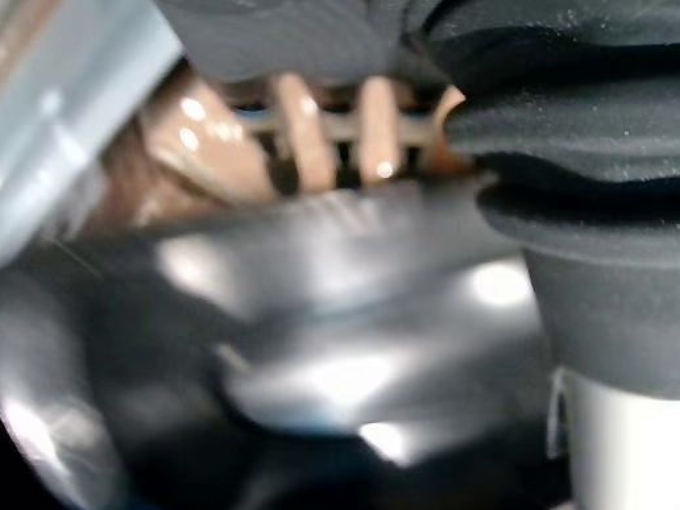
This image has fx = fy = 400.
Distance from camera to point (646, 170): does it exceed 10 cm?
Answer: Nope.
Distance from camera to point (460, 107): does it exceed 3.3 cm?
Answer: Yep.
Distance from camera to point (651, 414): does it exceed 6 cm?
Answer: Yep.
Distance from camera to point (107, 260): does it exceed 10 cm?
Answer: Yep.
